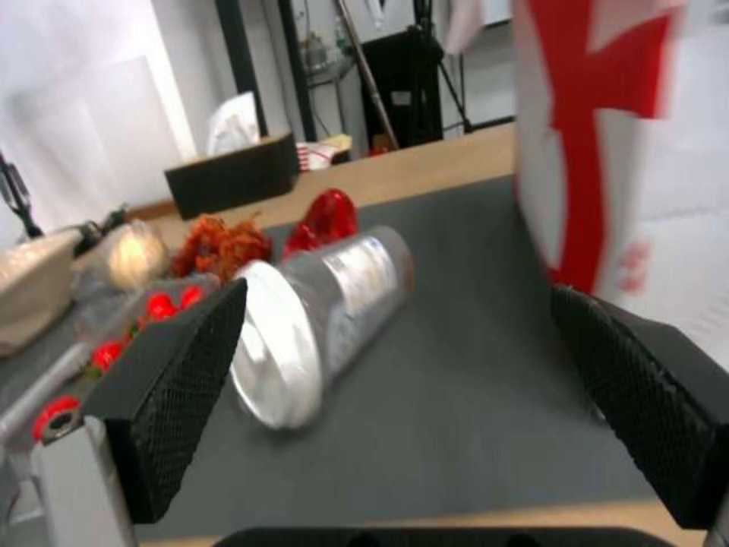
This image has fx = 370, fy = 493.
What is the depth value of the point at (386, 94) in centimeters? Return JSON.
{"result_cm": 262.5}

Depth to the point at (399, 161), please. [centimeters] Return JSON.
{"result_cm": 69.1}

please estimate depth for the point at (642, 516)
[centimeters] Return JSON.
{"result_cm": 17.0}

